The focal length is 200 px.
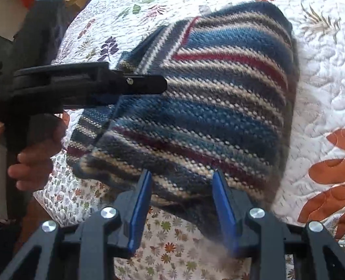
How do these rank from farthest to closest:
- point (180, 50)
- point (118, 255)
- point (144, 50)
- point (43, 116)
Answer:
point (144, 50) → point (180, 50) → point (43, 116) → point (118, 255)

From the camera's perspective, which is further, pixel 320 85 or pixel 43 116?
pixel 320 85

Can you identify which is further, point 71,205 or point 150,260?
point 71,205

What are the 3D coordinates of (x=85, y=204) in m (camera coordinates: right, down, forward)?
(-0.149, 0.113, 0.307)

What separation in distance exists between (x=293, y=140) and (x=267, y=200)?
71mm

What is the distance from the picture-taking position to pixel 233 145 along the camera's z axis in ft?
0.519

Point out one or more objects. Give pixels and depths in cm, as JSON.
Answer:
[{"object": "sweater", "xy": [213, 95], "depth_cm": 17.2}]

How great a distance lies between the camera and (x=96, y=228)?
0.232 ft

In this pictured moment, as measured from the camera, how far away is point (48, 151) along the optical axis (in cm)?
15.7

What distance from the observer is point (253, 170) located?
0.506 ft

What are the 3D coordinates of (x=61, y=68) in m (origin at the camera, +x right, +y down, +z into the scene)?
(-0.078, -0.049, 0.118)

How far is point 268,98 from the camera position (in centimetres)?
16.0

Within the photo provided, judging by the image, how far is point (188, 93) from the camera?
18.4cm

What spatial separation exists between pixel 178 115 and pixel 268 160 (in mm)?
92

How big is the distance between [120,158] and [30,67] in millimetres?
124

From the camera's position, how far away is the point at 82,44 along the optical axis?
54.5cm

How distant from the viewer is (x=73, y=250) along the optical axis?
0.068 m

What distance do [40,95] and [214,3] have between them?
385 millimetres
